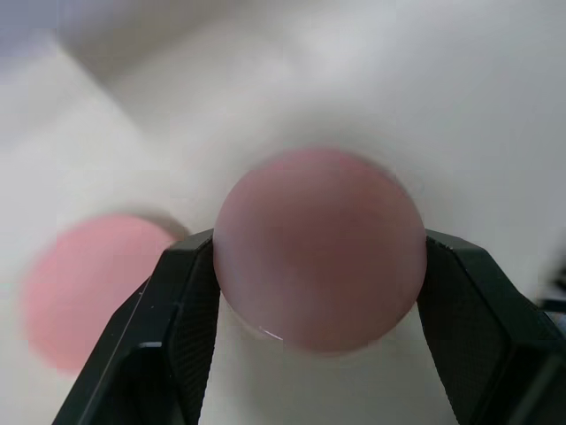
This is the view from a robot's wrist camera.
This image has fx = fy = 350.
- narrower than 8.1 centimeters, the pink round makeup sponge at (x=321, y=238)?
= yes
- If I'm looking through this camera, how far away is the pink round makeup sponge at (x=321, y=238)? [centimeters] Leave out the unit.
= 7.7
